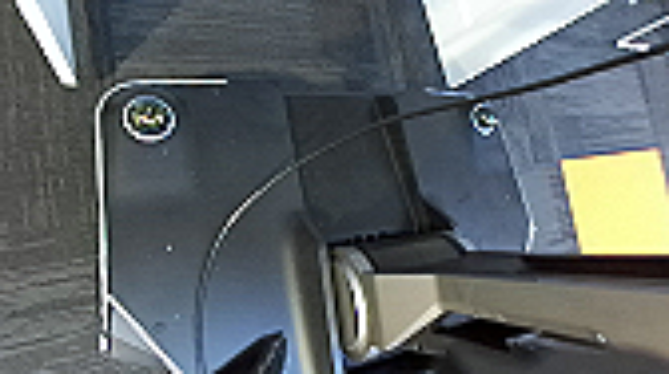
Is it the case that point 300,61 is closer to the camera than point 260,276? Write 1 for yes and 0 for no.

0

So how far away from us is point 344,260 in this picture? Give it in inches.

approx. 15.5 inches

Estimate the distance between the camera and point 603,208. Give it in inches.

approx. 45.5 inches

Give me the depth of point 619,188. Give it in inches.

approx. 47.6 inches

Measure point 344,260 to point 599,196, straight line. Give it in inches.

approx. 45.5 inches

